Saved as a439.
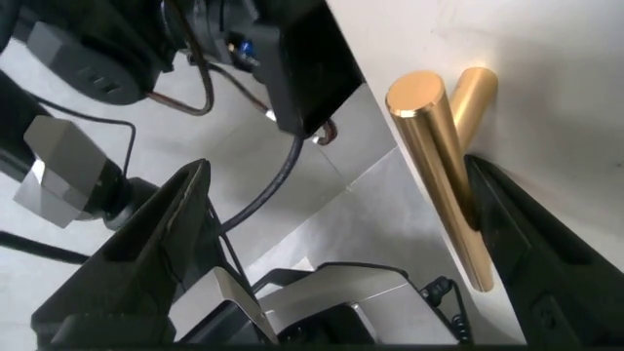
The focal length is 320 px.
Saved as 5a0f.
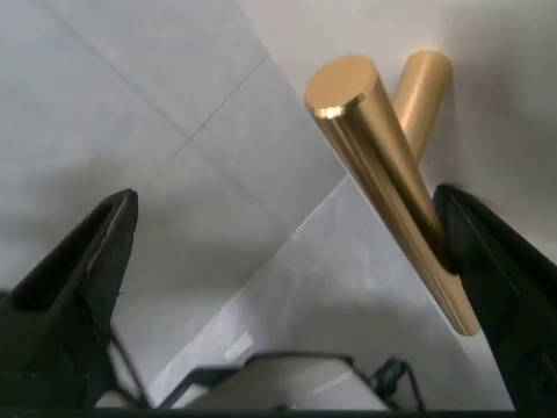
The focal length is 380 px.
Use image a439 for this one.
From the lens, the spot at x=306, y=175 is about seventy-nine centimetres away.
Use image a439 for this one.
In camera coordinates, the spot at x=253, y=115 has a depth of sixty-four centimetres.
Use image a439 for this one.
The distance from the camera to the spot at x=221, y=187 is seventy-two centimetres.
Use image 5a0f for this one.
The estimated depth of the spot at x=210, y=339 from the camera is ninety centimetres.
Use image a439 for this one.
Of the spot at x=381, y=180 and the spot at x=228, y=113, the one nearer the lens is the spot at x=228, y=113.
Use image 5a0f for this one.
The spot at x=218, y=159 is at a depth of sixty-five centimetres.
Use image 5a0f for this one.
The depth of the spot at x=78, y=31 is forty-five centimetres.
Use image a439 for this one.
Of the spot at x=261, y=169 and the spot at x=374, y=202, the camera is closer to the spot at x=261, y=169.
